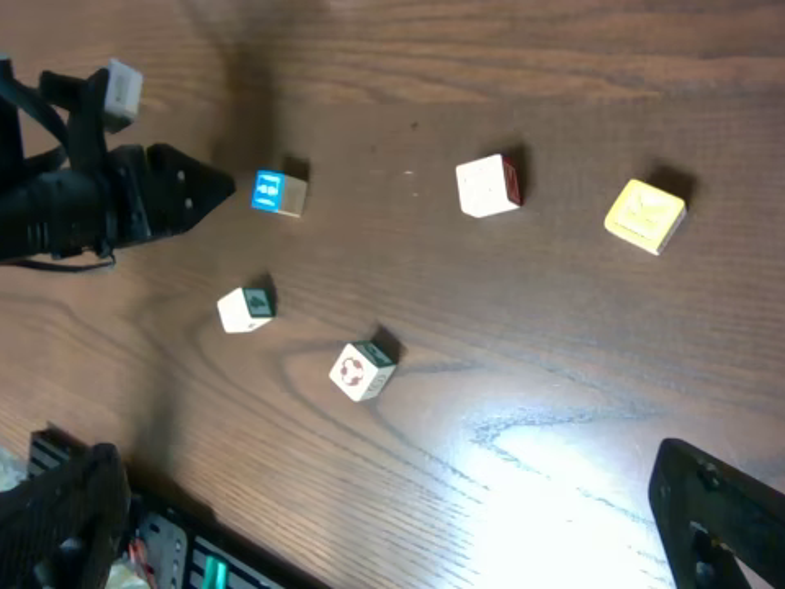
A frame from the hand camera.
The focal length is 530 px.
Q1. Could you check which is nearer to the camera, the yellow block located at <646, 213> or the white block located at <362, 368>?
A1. yellow block

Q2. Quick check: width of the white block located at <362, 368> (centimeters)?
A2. 3.8

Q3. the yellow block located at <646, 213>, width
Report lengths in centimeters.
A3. 3.2

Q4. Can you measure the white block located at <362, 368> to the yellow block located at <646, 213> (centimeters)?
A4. 20.2

